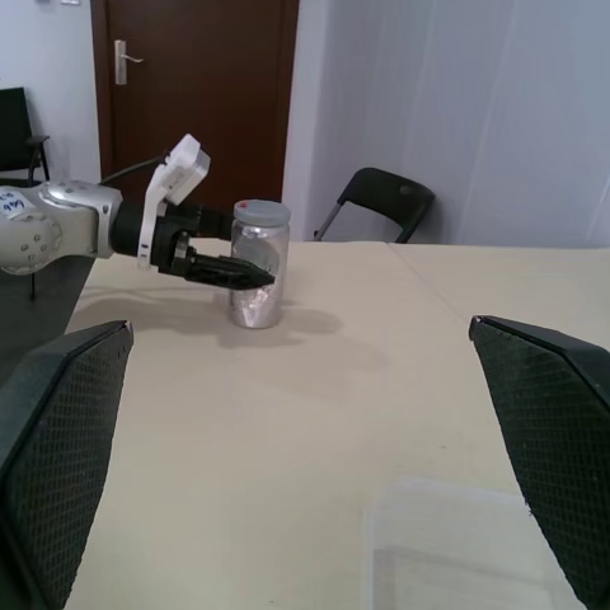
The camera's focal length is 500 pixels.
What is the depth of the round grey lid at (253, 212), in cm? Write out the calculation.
Actual size ~ 4.9 cm
Endpoints: (234, 210), (289, 216)
Apparent size = sqrt((289 - 234)**2 + (216 - 210)**2) = 55 px
Depth = focal length * actual size / apparent size = 500 * 4.9 / 55 = 44.5 cm
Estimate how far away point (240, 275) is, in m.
0.427
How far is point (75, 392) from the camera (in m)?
0.074
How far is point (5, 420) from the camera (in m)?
0.063
